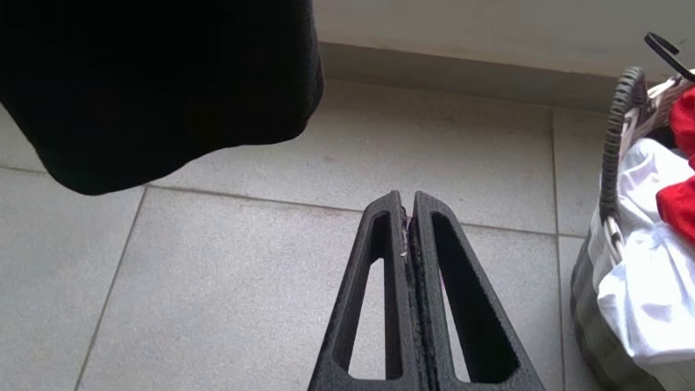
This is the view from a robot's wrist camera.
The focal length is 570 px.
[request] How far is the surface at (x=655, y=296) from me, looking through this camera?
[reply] 39.8 centimetres
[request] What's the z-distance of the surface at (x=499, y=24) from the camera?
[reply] 81.0 centimetres
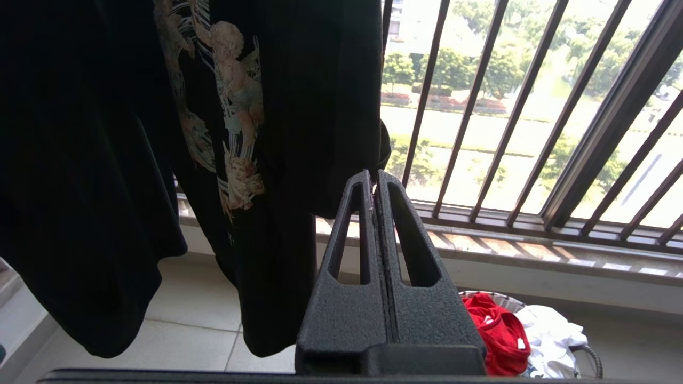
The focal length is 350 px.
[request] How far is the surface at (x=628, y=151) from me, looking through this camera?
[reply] 98.8 centimetres
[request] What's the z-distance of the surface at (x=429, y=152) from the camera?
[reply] 105.8 centimetres
